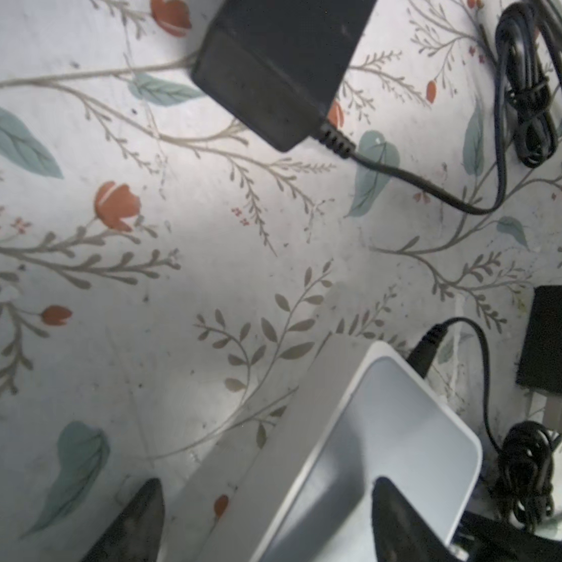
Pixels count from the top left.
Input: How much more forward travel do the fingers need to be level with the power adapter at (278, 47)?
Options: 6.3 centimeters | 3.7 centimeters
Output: 3.7 centimeters
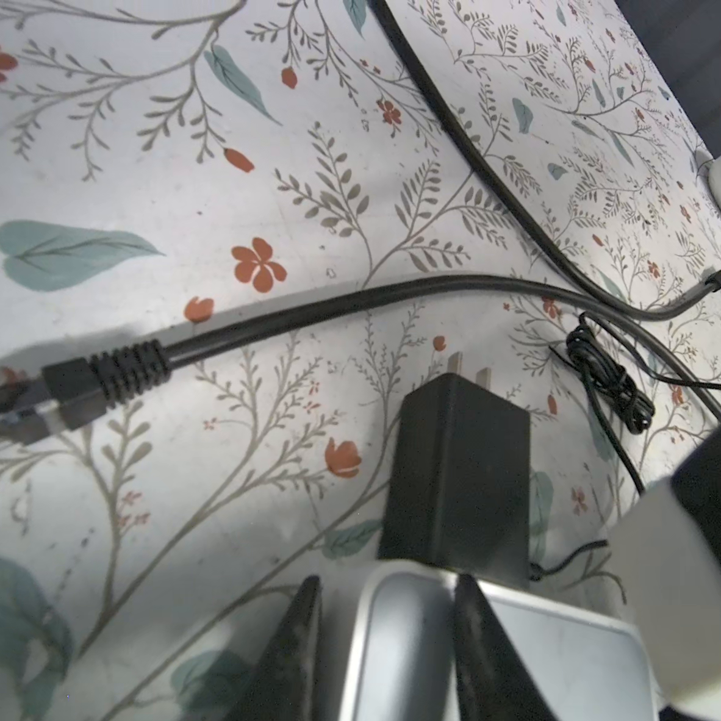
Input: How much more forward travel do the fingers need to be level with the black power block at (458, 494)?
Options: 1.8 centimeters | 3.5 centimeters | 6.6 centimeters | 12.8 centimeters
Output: 1.8 centimeters
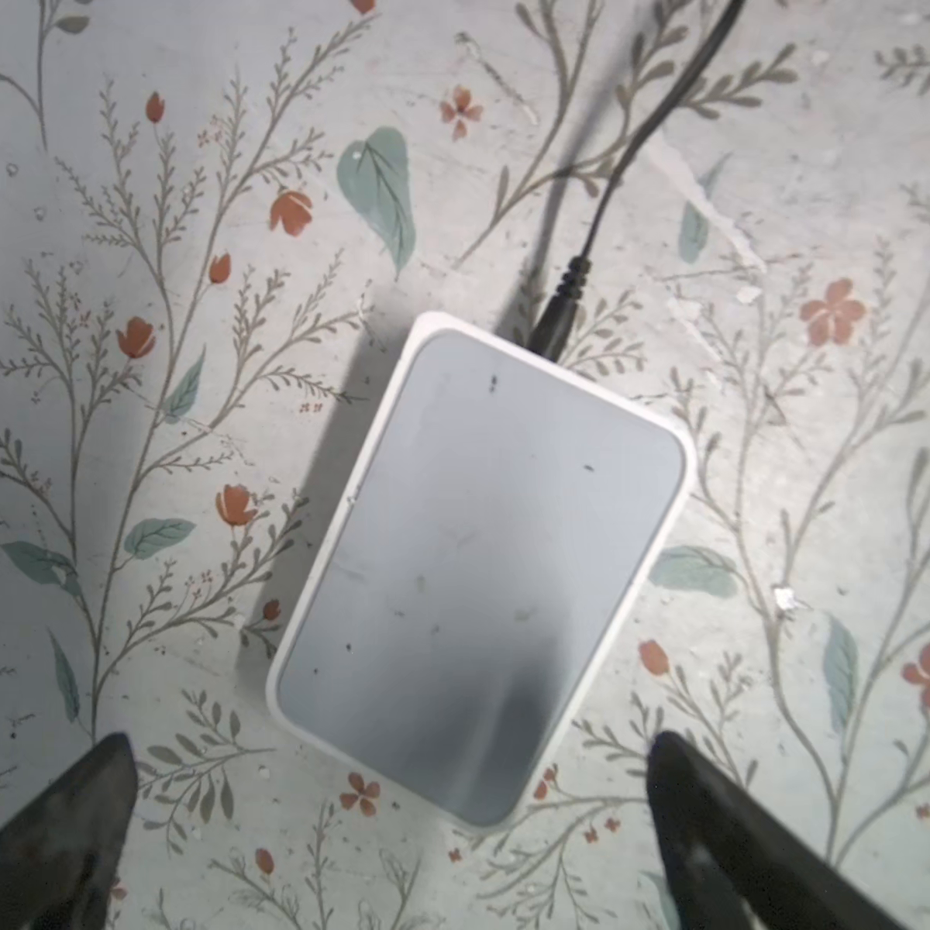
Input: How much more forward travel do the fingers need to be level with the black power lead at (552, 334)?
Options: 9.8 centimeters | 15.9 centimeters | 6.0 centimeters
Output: 6.0 centimeters
